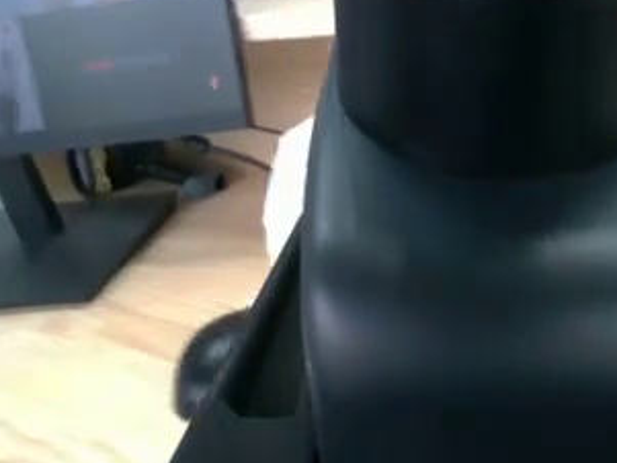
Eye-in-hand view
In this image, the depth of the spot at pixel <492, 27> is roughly 5.3 cm.
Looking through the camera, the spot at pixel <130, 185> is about 76.5 cm away.
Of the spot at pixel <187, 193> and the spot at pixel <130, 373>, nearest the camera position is the spot at pixel <130, 373>.
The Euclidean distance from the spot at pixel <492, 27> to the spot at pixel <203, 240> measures 57.8 cm.
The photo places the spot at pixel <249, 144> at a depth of 74.7 cm.
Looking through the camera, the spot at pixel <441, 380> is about 5.7 cm away.
